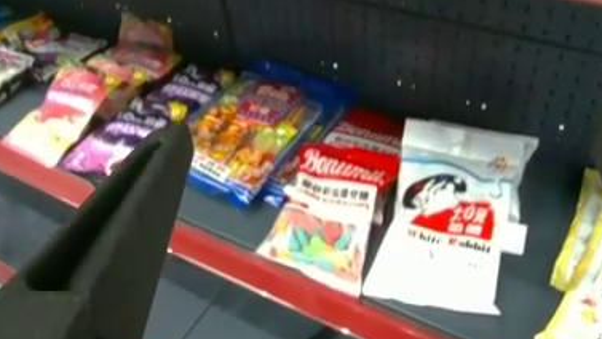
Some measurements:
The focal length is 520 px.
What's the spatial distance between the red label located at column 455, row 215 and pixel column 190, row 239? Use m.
0.310

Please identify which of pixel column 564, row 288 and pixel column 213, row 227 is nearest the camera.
pixel column 564, row 288

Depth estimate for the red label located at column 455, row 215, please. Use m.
0.568

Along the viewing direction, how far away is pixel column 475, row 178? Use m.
0.592

